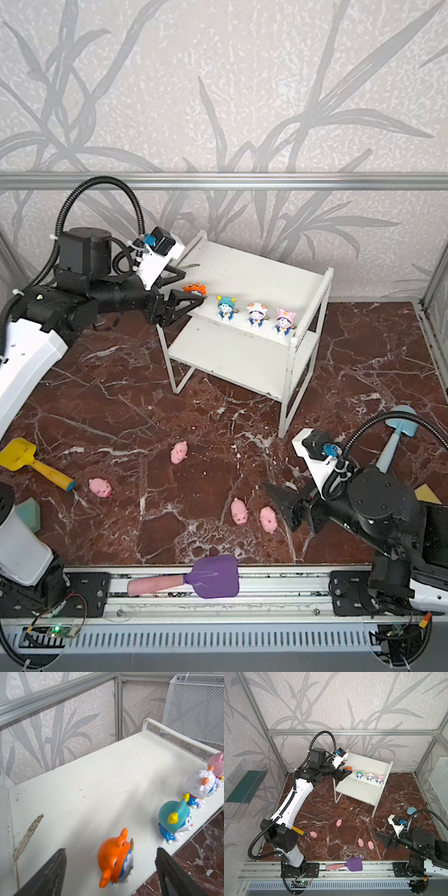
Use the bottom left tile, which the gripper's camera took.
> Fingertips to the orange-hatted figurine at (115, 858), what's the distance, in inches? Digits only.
0.4
